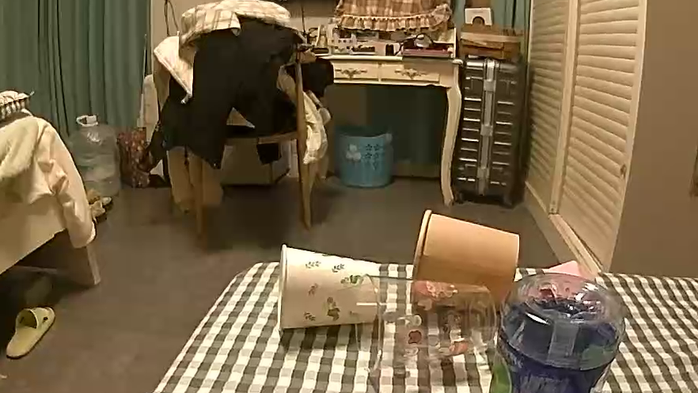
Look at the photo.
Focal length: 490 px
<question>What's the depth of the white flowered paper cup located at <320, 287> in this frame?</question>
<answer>37.9 centimeters.</answer>
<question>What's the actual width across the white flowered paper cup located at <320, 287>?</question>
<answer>About 5.5 centimeters, judging by the image.</answer>
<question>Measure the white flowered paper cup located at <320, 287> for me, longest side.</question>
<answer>Estimated 7.9 centimeters.</answer>
